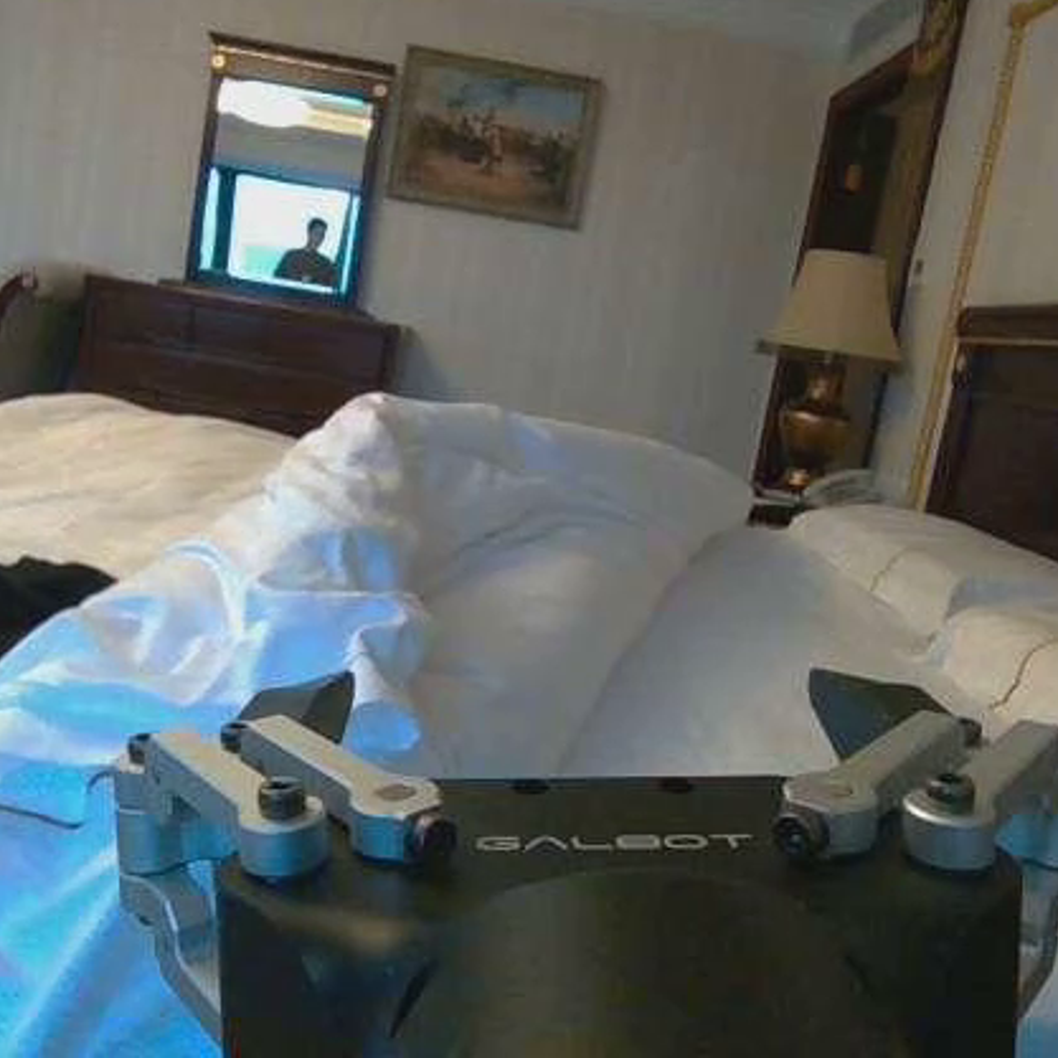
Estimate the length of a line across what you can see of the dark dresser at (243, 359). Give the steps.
Actual size ≈ 114.3 cm
Edge pixels: (81, 333), (389, 383)
Size in pixels = √((389 − 81)² + (383 − 333)²) = 312 px
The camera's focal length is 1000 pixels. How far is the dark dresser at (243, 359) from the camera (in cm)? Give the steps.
Depth = focal length × actual size / size in pixels = 1000 × 114.3 / 312 = 366.3 cm
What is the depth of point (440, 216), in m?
4.13
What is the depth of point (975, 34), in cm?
287.4
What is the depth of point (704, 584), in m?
1.70
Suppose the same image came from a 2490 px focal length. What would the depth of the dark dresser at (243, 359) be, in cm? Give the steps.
Depth = focal length × actual size / size in pixels = 2490 × 114.3 / 312 = 912.2 cm
